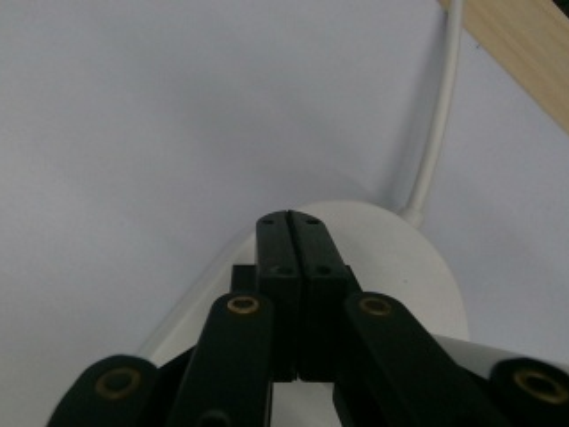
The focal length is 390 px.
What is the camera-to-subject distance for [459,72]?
0.20 metres

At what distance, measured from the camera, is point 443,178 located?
7.47 inches

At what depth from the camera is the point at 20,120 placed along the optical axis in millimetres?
130

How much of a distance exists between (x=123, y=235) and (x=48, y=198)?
0.095ft

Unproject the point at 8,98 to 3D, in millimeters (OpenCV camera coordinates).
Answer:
(-99, -41, 129)

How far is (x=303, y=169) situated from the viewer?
165 millimetres

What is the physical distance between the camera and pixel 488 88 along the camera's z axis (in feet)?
0.67

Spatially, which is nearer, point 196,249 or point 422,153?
point 196,249

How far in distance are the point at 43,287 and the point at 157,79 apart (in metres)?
0.09

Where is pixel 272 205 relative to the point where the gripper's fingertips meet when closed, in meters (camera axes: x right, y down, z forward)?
(-0.003, -0.010, 0.046)

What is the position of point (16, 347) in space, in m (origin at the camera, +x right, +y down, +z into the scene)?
(-0.090, 0.045, 0.121)

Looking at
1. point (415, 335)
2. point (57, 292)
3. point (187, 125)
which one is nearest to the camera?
point (415, 335)

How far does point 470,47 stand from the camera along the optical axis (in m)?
0.20

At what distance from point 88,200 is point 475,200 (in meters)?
0.17

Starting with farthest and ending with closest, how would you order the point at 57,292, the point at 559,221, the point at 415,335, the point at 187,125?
the point at 559,221 > the point at 187,125 > the point at 57,292 > the point at 415,335

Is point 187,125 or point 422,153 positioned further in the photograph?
point 422,153

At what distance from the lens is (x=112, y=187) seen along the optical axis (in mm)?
138

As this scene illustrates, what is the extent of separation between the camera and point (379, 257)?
14.2 cm

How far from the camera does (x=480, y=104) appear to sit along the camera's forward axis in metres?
0.20

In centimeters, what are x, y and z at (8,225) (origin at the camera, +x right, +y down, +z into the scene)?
(-9.5, 0.4, 12.4)

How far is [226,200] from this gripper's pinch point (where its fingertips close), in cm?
4.6

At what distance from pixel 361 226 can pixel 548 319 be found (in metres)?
0.12

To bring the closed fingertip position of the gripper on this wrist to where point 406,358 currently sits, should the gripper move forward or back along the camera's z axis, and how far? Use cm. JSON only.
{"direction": "back", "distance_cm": 5.3}

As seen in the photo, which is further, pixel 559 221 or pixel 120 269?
pixel 559 221

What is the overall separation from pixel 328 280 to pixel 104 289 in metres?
0.09

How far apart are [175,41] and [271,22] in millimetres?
44

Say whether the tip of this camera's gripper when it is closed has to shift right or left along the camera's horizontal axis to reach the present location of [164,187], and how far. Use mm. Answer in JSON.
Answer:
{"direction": "left", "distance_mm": 44}
